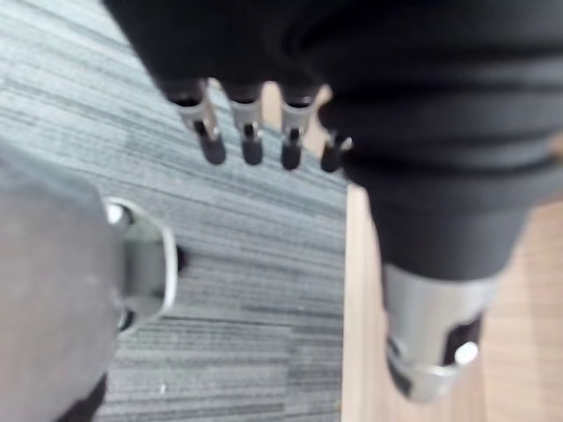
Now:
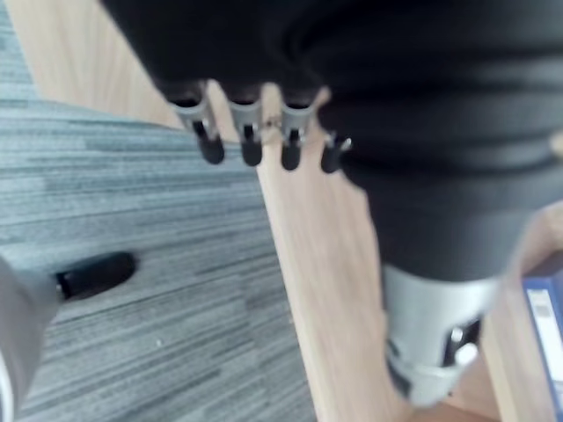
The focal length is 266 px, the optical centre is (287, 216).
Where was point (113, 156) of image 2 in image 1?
hidden
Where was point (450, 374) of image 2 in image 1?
on the gripper
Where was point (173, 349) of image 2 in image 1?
[177, 406]
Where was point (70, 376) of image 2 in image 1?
hidden
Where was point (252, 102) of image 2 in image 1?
on the gripper
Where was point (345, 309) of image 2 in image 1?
out of view
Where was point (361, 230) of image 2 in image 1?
hidden
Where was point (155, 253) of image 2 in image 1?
[207, 262]
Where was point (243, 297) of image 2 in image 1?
[287, 363]
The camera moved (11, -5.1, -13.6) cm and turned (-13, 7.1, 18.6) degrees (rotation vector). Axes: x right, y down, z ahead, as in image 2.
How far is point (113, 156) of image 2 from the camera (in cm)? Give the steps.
Same point in image 1: hidden, so can't triangulate
Estimated depth ~ 54.7 cm
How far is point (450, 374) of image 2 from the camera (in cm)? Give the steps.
Same point in image 1: it moves with the camera, so can't triangulate
Estimated depth ~ 6.7 cm
